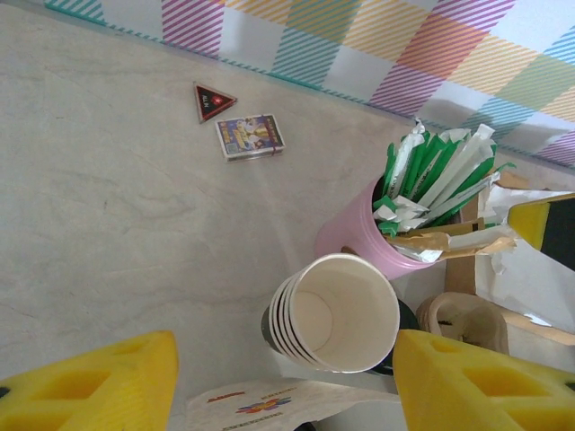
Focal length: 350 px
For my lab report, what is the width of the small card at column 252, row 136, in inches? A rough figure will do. 3 in
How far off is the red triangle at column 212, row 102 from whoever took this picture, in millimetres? 509 mm
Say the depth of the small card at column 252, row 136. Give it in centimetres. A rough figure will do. 49 cm
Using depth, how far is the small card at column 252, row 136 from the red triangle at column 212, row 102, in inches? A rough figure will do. 3 in
